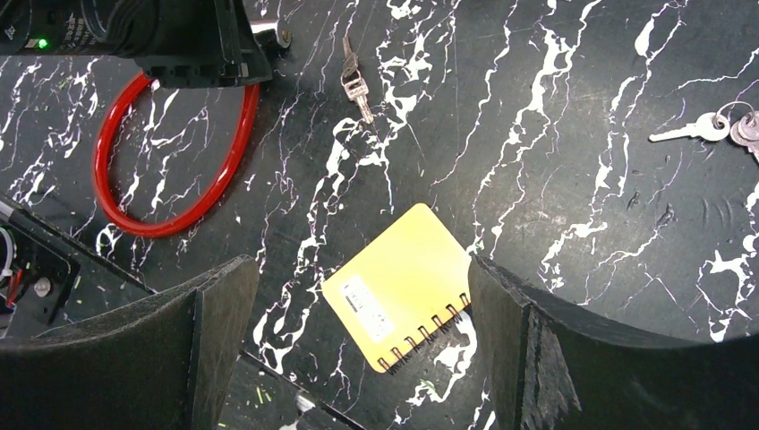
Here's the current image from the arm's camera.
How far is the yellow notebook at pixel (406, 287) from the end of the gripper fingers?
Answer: 0.140 m.
